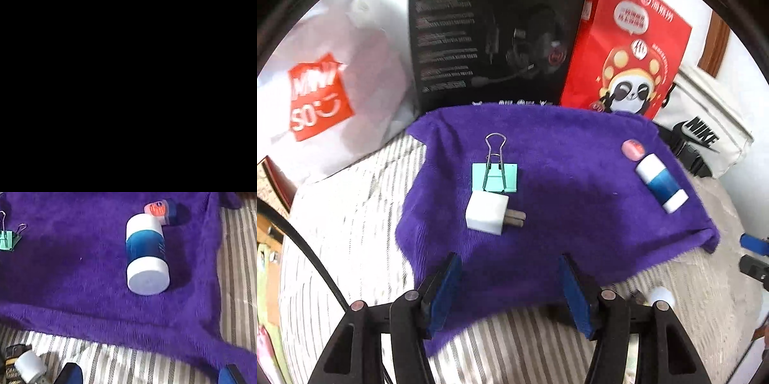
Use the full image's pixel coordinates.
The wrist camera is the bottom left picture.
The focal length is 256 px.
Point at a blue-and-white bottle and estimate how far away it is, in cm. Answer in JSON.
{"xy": [147, 253], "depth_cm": 21.1}
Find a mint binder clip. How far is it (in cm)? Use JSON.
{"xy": [4, 240], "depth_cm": 29.8}
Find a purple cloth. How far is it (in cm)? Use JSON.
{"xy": [84, 270], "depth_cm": 25.8}
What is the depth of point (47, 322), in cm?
19.4
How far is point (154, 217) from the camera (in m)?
0.24
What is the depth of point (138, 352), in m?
0.20
